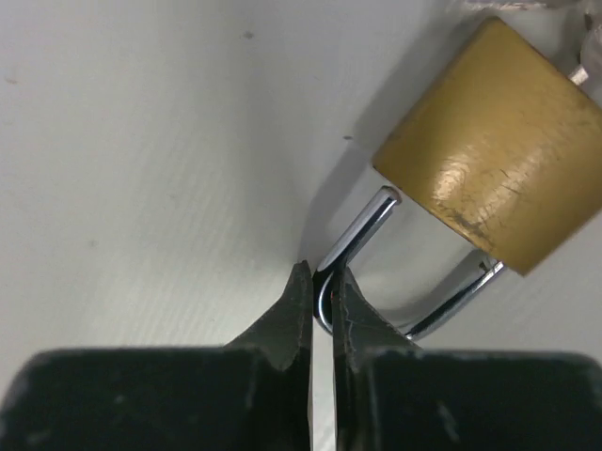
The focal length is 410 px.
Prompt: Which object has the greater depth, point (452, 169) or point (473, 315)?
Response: Point (473, 315)

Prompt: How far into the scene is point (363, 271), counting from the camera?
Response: About 15.1 cm

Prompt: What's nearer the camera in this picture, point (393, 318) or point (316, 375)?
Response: Point (316, 375)

